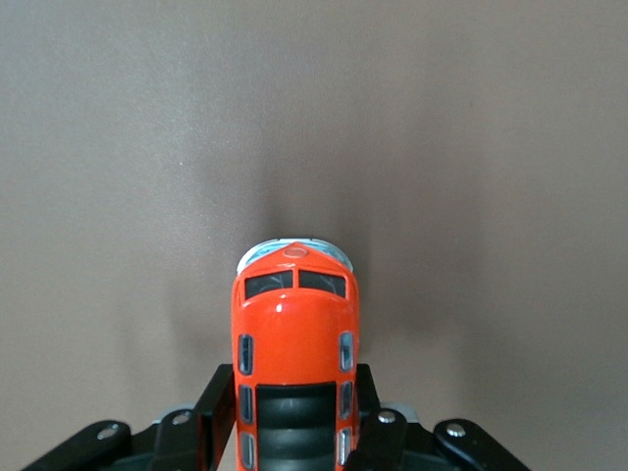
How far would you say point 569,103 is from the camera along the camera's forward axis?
164mm

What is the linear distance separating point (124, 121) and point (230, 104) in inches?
1.66

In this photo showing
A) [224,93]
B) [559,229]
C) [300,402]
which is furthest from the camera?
[559,229]

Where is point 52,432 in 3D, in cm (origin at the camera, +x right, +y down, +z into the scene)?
(-11.7, 8.5, 16.7)

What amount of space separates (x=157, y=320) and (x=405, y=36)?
0.158 meters

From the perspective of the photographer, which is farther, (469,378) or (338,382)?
(469,378)

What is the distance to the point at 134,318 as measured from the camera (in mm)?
163

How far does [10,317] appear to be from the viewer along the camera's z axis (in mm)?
157

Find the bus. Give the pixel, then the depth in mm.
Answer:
(294, 343), 127 mm

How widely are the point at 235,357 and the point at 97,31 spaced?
5.21 inches

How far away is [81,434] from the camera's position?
0.107 meters

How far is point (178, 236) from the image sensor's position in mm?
159

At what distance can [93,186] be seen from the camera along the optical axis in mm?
152

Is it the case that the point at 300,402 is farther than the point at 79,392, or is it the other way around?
the point at 79,392

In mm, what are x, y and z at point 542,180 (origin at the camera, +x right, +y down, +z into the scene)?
(101, -27, 169)

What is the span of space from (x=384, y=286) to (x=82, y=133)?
139 mm

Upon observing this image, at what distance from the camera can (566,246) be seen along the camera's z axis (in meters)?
0.175

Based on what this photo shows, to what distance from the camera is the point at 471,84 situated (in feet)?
0.522
